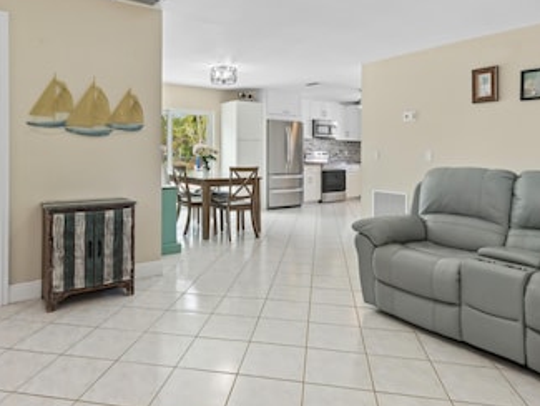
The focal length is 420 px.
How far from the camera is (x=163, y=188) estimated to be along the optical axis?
432 centimetres

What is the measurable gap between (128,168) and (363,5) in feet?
8.03

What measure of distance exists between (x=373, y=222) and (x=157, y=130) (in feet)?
6.64

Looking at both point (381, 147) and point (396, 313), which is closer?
point (396, 313)

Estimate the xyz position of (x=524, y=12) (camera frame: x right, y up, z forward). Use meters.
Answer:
(2.22, 1.68, 3.58)

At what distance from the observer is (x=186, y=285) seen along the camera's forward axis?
3.60 metres

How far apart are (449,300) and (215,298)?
1.66m

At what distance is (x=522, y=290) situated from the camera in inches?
89.0

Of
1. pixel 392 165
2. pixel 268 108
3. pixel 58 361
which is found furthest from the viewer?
pixel 268 108

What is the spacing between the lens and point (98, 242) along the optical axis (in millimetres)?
3142

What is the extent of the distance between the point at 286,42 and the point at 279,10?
1.03 meters

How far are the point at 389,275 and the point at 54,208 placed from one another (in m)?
2.39

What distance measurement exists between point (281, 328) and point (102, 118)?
2.17 m

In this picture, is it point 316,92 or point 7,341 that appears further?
point 316,92

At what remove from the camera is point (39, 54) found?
3008mm

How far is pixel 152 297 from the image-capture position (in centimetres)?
332

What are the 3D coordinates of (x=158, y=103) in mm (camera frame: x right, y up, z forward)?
(-1011, 906, 3659)

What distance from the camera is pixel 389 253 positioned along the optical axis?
2890 mm

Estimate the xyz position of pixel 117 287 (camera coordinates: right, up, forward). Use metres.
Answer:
(-1.21, -0.64, 3.32)

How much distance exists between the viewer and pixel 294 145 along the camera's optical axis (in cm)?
837

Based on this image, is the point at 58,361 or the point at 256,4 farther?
the point at 256,4

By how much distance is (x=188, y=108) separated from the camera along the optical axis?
7.66 m

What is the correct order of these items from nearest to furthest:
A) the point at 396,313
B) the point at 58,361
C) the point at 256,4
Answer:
the point at 58,361 → the point at 396,313 → the point at 256,4
